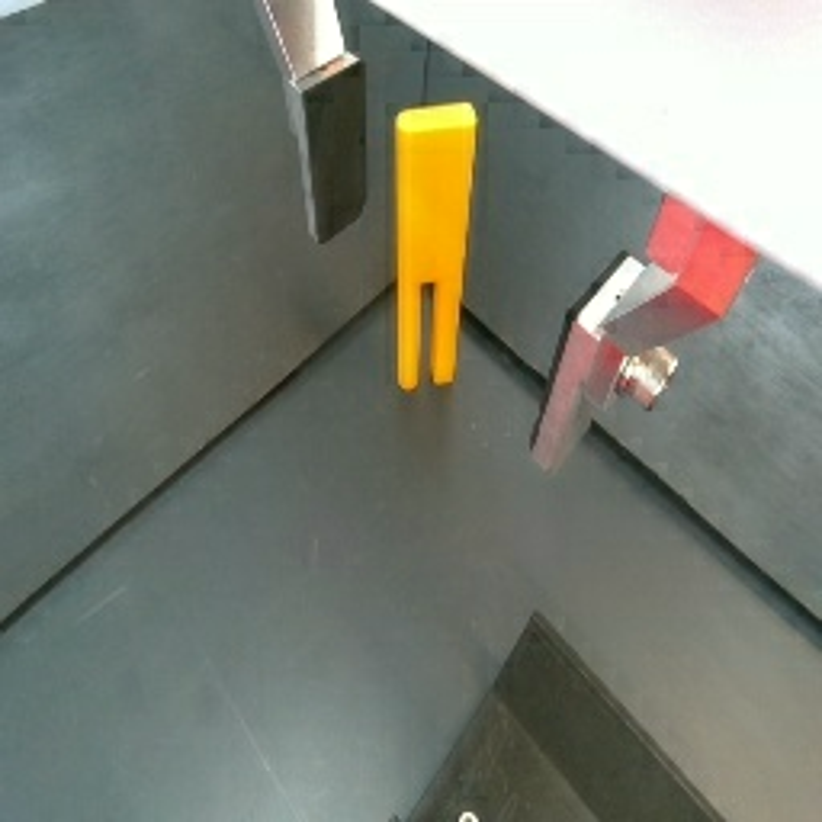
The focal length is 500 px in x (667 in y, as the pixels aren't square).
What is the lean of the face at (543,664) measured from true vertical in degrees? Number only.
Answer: 39
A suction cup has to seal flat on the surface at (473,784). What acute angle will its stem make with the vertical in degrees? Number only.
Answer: 0
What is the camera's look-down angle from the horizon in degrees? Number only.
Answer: 53
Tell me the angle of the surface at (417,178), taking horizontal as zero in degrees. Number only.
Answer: 89
